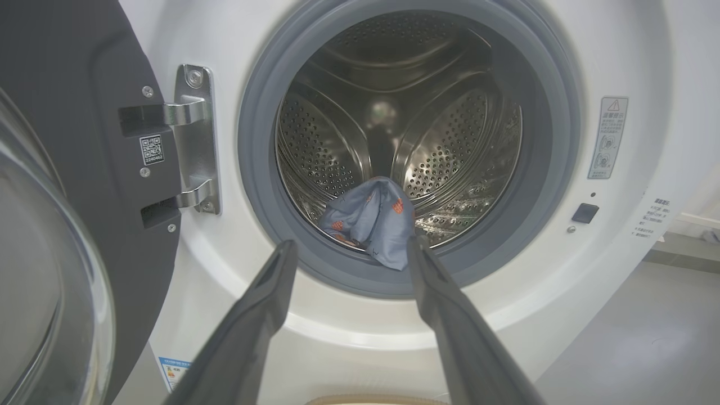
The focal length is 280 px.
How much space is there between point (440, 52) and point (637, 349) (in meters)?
0.93

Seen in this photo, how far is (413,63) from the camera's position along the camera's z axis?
489 mm

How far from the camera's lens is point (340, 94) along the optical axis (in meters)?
0.53

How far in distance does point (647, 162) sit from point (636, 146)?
1.8cm

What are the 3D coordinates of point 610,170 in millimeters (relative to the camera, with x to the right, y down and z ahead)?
(246, -26, 261)

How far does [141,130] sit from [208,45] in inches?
3.24

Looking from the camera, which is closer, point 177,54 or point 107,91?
point 107,91

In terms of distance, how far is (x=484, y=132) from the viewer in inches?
22.50

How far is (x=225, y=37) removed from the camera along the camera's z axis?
204 millimetres

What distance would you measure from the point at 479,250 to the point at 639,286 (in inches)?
44.83

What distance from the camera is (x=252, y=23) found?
7.88 inches

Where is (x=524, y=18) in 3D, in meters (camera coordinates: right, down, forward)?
(0.123, -0.134, 0.199)

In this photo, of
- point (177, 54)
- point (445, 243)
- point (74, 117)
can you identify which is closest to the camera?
point (74, 117)

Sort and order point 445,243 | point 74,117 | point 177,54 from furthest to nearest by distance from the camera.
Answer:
point 445,243
point 177,54
point 74,117

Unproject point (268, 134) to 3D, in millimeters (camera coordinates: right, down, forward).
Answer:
(-81, -55, 240)

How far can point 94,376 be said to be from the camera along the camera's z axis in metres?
0.12

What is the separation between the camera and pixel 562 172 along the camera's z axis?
0.850ft

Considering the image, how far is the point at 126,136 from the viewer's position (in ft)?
0.55

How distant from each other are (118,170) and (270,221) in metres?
0.14

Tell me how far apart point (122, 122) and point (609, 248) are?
1.463ft

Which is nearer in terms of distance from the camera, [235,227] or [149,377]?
[235,227]

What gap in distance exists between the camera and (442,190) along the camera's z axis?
2.057 feet

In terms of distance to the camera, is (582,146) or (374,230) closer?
(582,146)
